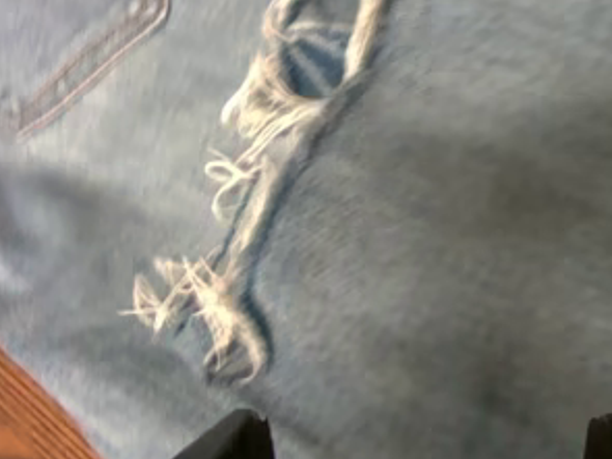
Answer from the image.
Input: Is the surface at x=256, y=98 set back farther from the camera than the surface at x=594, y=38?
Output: Yes.
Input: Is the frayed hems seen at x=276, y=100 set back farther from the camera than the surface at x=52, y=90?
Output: No.
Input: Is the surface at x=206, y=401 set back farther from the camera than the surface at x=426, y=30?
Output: Yes.
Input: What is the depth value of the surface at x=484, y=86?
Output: Around 6.5in.
